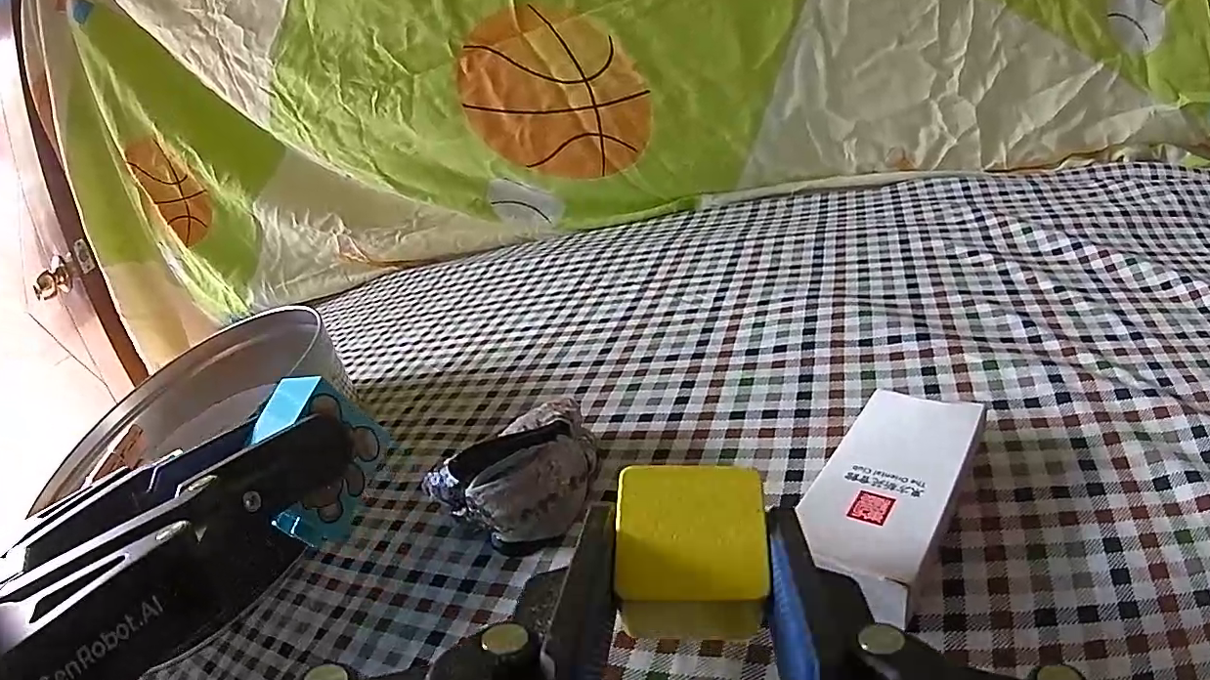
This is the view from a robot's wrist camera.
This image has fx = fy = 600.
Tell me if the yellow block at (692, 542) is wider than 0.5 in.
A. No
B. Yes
B
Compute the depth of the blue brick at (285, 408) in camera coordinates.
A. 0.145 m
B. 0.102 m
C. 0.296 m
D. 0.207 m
A
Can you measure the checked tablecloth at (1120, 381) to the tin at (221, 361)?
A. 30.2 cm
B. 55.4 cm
B
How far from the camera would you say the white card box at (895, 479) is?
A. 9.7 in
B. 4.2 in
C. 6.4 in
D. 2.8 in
C
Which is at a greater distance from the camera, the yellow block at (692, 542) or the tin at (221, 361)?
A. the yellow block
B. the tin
B
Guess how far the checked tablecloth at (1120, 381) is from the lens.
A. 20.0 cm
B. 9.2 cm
A
